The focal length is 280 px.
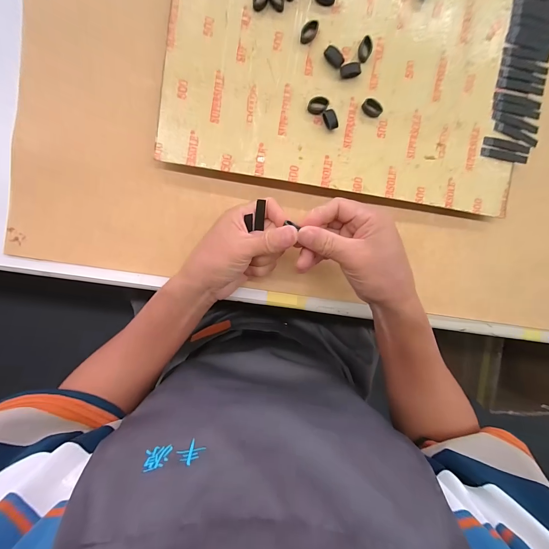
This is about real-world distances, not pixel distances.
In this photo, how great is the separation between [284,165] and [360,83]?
12.0 cm

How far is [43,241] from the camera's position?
1.035ft

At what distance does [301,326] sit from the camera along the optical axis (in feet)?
1.629

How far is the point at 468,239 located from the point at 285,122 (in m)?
0.255

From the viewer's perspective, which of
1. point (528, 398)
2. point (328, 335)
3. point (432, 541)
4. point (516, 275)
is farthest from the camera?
point (528, 398)

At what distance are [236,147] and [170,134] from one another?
0.069 meters

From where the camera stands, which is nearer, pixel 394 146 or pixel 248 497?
pixel 248 497

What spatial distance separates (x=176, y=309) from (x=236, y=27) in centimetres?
29.4

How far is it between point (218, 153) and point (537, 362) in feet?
3.703

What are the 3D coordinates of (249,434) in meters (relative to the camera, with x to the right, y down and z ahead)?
(-0.018, 0.114, 0.203)

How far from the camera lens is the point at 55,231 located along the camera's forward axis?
0.317 meters

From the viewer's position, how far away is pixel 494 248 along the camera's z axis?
346mm

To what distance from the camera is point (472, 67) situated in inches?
12.46

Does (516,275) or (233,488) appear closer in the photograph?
(233,488)

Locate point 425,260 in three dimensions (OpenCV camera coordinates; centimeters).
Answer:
(18.3, -1.6, 34.4)

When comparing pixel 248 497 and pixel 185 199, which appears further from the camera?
pixel 185 199

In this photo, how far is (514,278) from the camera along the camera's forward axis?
1.180 ft

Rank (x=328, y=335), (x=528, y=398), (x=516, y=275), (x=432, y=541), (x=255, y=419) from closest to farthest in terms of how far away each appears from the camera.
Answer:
(x=432, y=541)
(x=255, y=419)
(x=516, y=275)
(x=328, y=335)
(x=528, y=398)

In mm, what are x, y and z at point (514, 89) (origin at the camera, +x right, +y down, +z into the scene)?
(270, -208, 320)

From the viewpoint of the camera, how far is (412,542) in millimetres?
161

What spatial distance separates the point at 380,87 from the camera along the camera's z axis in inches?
12.17

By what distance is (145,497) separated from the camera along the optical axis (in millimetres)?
166

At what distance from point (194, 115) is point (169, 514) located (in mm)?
330
